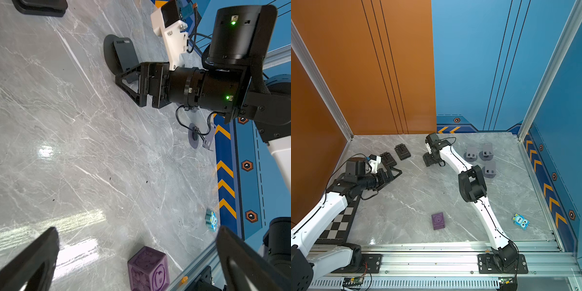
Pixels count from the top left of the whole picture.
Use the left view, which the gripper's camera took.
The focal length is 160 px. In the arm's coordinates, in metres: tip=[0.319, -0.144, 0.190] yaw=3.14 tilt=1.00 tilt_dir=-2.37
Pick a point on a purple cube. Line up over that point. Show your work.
Purple cube: at (149, 269)
Spot straight below the gripper: (39, 200)
Error right in the picture ≈ 0.168 m
Error up in the picture ≈ -0.125 m
Picture right, in the arm's axes = (cos(yaw), sin(yaw)) = (cos(3.14), sin(3.14)) = (-1.000, 0.002)
Picture up, in the arm's axes = (-sin(yaw), cos(yaw)) = (-0.002, -1.000)
Move = error right * picture right + error up * picture up = 0.168 * (-1.000, 0.002) + (-0.125) * (-0.002, -1.000) = (-0.168, 0.125) m
Target = tip + move = (0.319, -0.144) + (-0.168, 0.125) = (0.151, -0.019) m
Distance to move = sqrt((-0.168)^2 + 0.125^2) = 0.209 m
Lined up before the move (within 0.02 m)? 0.209 >= 0.02, so no
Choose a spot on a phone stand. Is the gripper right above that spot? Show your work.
Phone stand: at (122, 50)
Spot straight below the gripper: (39, 200)
Error right in the picture ≈ 0.117 m
Error up in the picture ≈ 0.252 m
Picture right, in the arm's axes = (cos(yaw), sin(yaw)) = (cos(3.14), sin(3.14)) = (-1.000, 0.002)
Picture up, in the arm's axes = (-sin(yaw), cos(yaw)) = (-0.002, -1.000)
Move = error right * picture right + error up * picture up = 0.117 * (-1.000, 0.002) + 0.252 * (-0.002, -1.000) = (-0.118, -0.252) m
Target = tip + move = (0.319, -0.144) + (-0.118, -0.252) = (0.201, -0.396) m
Distance to move = sqrt((-0.118)^2 + (-0.252)^2) = 0.278 m
Lined up (within 0.02 m)? 0.278 >= 0.02, so no
